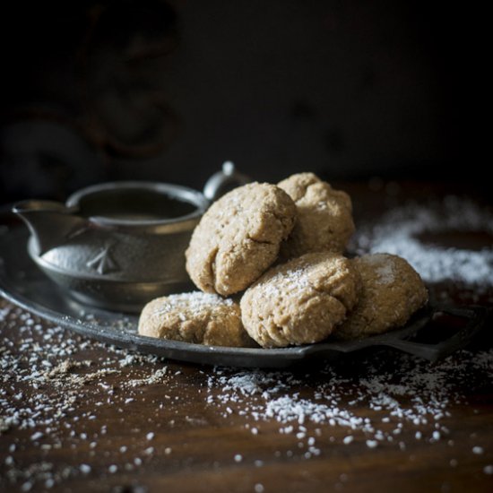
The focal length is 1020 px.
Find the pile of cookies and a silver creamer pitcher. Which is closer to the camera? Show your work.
Pile of cookies: pixel (284, 272), depth ~ 44.6 cm
Silver creamer pitcher: pixel (119, 237), depth ~ 50.3 cm
Compare the depths: 44.6 < 50.3
Closer: pile of cookies
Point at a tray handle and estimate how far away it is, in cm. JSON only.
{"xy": [449, 342], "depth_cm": 42.5}
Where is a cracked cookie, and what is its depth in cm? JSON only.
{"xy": [300, 300], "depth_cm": 42.6}
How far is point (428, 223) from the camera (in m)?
0.676
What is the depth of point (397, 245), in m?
0.624
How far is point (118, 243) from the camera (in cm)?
50.2
